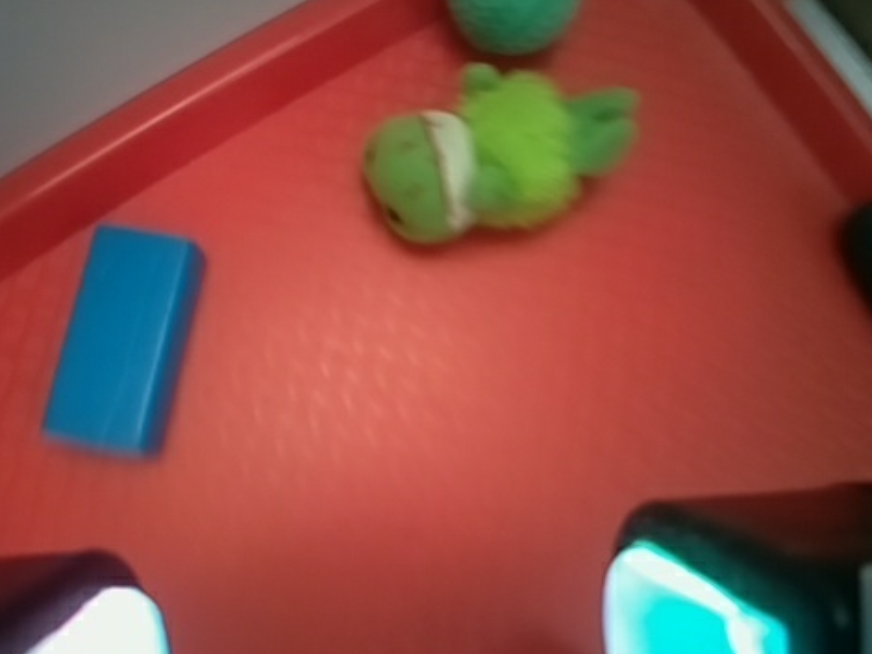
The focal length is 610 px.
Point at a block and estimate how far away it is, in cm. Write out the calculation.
Location: (141, 276)
Edge pixels: (98, 449), (151, 235)
Span in pixels = √((151 - 98)² + (449 - 235)²) = 220 px
Physical span ≈ 5.9 cm
Depth = focal length · physical span / span in pixels = 610 · 5.9 / 220 = 16.4 cm
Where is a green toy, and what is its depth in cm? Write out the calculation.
Location: (504, 163)
Edge pixels: (363, 170), (635, 123)
Span in pixels = √((635 - 363)² + (170 - 123)²) = 276 px
Physical span ≈ 7.5 cm
Depth = focal length · physical span / span in pixels = 610 · 7.5 / 276 = 16.6 cm
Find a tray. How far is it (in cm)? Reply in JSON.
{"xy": [413, 447], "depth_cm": 17.7}
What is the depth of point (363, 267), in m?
0.183
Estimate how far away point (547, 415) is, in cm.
18.1
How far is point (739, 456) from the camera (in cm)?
18.4
